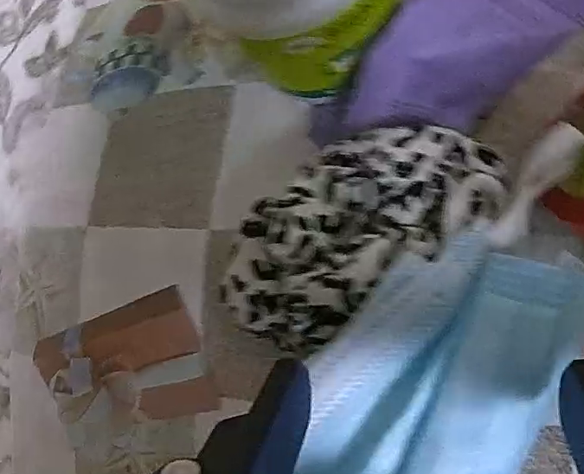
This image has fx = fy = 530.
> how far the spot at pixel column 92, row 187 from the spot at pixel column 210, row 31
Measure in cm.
Straight line: 8.8 centimetres.
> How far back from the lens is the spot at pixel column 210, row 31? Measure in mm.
Roughly 228 millimetres from the viewpoint.
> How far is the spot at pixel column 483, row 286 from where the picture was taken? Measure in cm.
Roughly 12.4 centimetres from the viewpoint.
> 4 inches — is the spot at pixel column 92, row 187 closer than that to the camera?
No.
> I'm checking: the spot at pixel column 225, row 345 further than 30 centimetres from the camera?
No.
